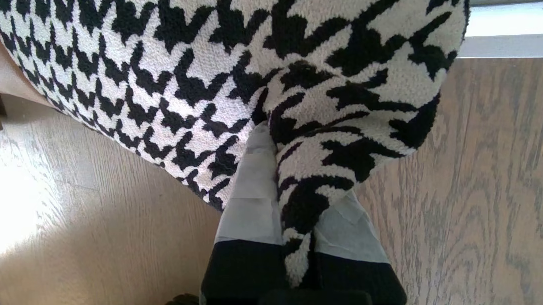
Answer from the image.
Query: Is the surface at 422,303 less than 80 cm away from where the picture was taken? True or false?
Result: true
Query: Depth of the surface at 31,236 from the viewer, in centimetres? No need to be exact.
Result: 72 cm
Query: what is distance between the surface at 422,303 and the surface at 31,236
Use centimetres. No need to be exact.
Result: 81 cm
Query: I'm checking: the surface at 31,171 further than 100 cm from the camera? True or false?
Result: false
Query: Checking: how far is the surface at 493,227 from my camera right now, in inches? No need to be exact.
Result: 12 in
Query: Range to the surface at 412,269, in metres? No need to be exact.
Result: 0.36 m
